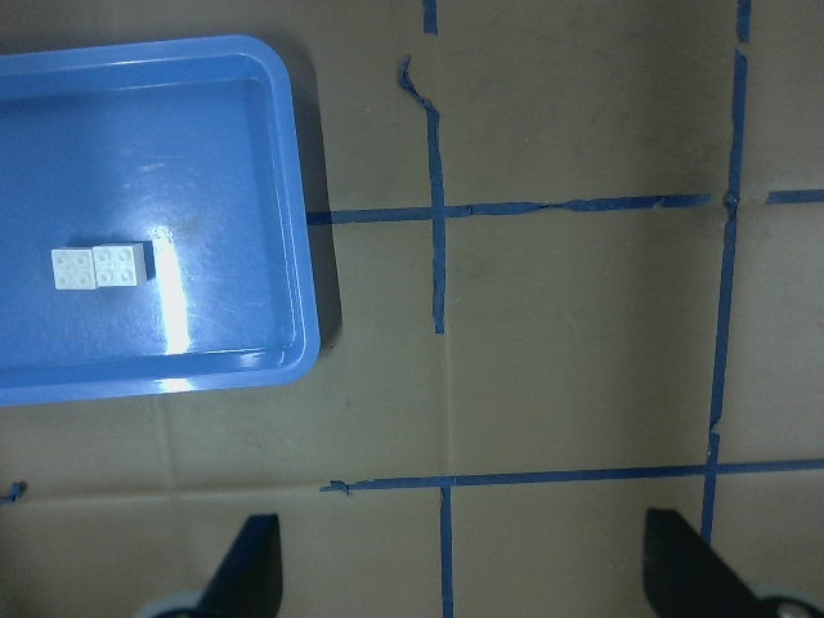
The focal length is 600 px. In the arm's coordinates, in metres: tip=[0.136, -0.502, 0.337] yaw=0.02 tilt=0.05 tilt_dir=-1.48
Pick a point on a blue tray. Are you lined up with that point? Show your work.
Blue tray: pixel (156, 144)
Going straight down, the gripper lands at: (428, 312)
Error right in the picture ~ -0.209 m
Error up in the picture ~ 0.139 m
Picture right, in the arm's axes = (cos(yaw), sin(yaw)) = (cos(0.02), sin(0.02)) = (1.000, 0.020)
Picture up, in the arm's axes = (-sin(yaw), cos(yaw)) = (-0.020, 1.000)
Move = error right * picture right + error up * picture up = -0.209 * (1.000, 0.020) + 0.139 * (-0.020, 1.000) = (-0.212, 0.135) m
Goal = tip + move = (0.136, -0.502) + (-0.212, 0.135) = (-0.076, -0.367) m
Distance to move = sqrt((-0.212)**2 + 0.135**2) = 0.251 m
Lined up (within 0.02 m)? 0.251 >= 0.02, so no
